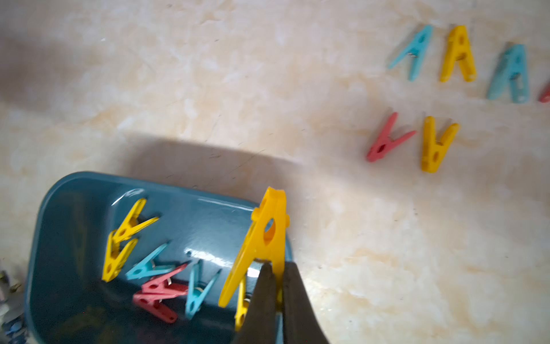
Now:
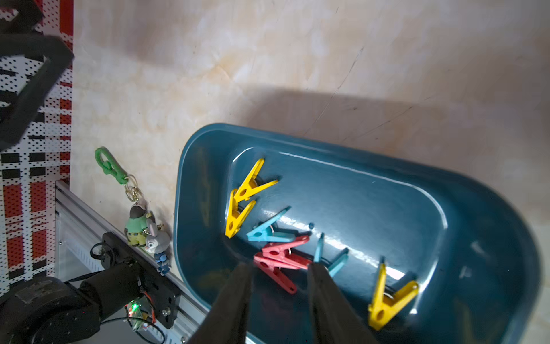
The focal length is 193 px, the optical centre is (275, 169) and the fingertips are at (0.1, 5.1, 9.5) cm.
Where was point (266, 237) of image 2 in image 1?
[145, 273]
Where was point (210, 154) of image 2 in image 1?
[87, 197]
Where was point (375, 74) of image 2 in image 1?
[229, 133]
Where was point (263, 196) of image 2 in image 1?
[145, 233]
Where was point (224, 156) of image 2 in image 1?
[103, 198]
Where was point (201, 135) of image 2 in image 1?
[66, 182]
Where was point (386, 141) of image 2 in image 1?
[240, 179]
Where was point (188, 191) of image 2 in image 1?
[54, 239]
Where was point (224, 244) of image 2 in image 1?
[101, 290]
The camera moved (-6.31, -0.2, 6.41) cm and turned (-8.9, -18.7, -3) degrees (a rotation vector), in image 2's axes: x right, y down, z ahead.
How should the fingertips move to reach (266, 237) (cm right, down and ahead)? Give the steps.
Same point in image 1: (145, 273)
Lens distortion: small
With the camera's turn undone = (145, 273) rotated by (8.9, 18.7, 3) degrees = (224, 222)
Disparity in x = 224 - 266 = -42 px
Pixels from centre = 224 - 275 = -51 px
Depth = (focal length · move right - pixels from centre · move ahead) / disparity = (193 · (-6.31) - (-51) · 6.41) / (-42) = (-1217.83 - (-326.91)) / (-42) = -890.92 / (-42) = 21.2 cm
Right of the camera ≈ -1.0 cm
Down from the camera ≈ 7.0 cm
Offset = (right, down, depth) - fingertips = (-1.0, 7.0, 21.2) - (0.1, 5.1, 9.5) = (-1.1, 1.9, 11.7) cm
Would the fingertips close on that exact spot? no
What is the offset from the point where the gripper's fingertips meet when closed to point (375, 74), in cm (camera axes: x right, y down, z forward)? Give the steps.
Same point in image 1: (229, 133)
Lens distortion: small
With the camera's turn undone = (229, 133) rotated by (8.9, 18.7, 3) degrees = (295, 101)
Disparity in x = 295 - 375 = -80 px
Pixels from centre = 295 - 275 = 20 px
Depth = (focal length · move right - pixels from centre · move ahead) / disparity = (193 · (-6.31) - 20 · 6.41) / (-80) = (-1217.83 - 128.2) / (-80) = -1346.03 / (-80) = 16.8 cm
Right of the camera ≈ 8.7 cm
Down from the camera ≈ -7.8 cm
Offset = (right, down, depth) - fingertips = (8.7, -7.8, 16.8) - (0.1, 5.1, 9.5) = (8.6, -12.9, 7.3) cm
Would the fingertips close on that exact spot? no
